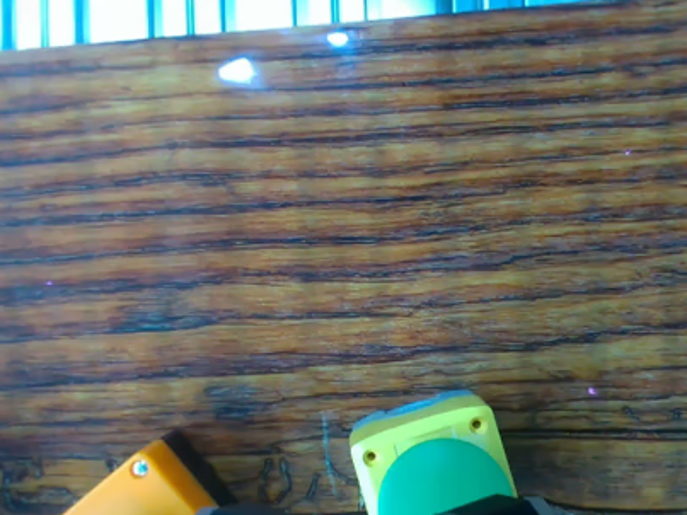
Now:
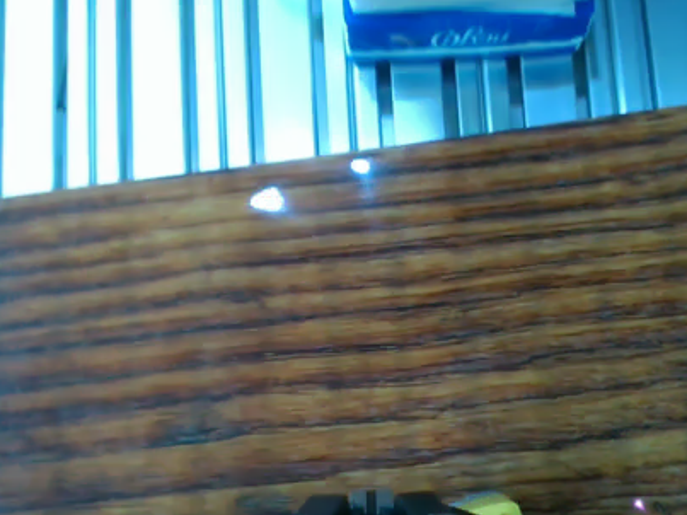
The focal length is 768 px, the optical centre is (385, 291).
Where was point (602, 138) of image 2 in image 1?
[605, 24]
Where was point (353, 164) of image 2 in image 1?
[334, 38]
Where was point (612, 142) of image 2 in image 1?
[616, 28]
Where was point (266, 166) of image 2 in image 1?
[238, 34]
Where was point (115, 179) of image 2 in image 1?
[69, 41]
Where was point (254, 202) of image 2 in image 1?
[224, 74]
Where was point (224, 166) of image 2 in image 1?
[190, 31]
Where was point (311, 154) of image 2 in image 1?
[288, 23]
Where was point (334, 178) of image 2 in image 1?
[313, 52]
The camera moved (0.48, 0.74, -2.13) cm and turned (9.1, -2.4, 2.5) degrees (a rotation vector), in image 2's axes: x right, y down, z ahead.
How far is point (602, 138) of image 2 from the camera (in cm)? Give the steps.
In image 1: (605, 24)
Lens distortion: small
With the camera's turn undone = (605, 24) rotated by (-9.1, 2.4, -2.5) degrees = (621, 143)
Shift in x = 621 - 602 = 19 px
Pixels from centre = 621 - 385 = 236 px
Depth = (focal length × move right - pixels from centre × move ahead) / shift = (768 × 0.48 - 236 × (-2.13)) / 19 = (368.64 - (-502.68)) / 19 = 871.32 / 19 = 45.9 cm
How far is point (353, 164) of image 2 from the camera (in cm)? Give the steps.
In image 1: (334, 38)
Lens distortion: small
With the camera's turn undone = (334, 38) rotated by (-9.1, 2.4, -2.5) degrees = (360, 170)
Shift in x = 360 - 353 = 7 px, too small to triangulate
Depth by eye ≈ 46.0 cm
